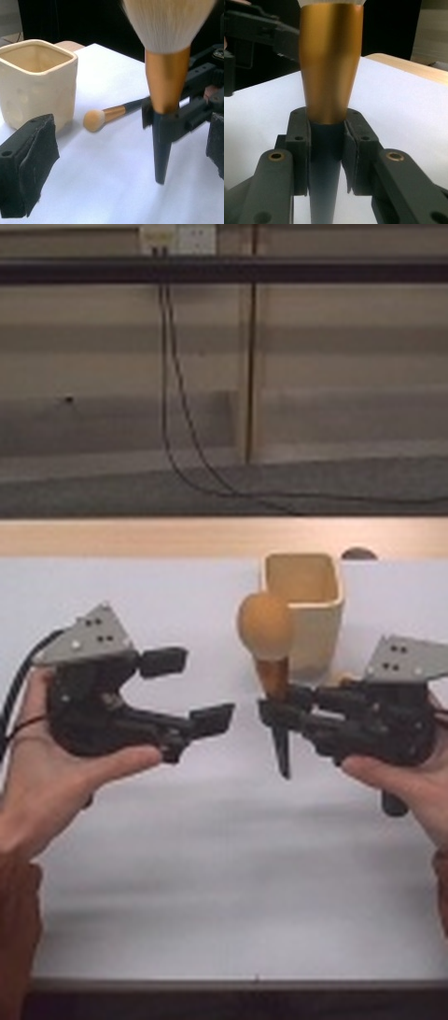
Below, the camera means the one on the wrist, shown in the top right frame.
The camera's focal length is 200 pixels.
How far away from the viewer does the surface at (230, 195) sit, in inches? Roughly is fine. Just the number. 2
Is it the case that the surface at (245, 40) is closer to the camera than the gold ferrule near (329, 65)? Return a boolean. false
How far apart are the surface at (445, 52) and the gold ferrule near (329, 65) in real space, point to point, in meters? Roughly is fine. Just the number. 1.65
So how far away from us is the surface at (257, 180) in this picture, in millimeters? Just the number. 54
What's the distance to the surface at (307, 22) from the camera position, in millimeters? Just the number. 70
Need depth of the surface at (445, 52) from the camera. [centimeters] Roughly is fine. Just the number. 150
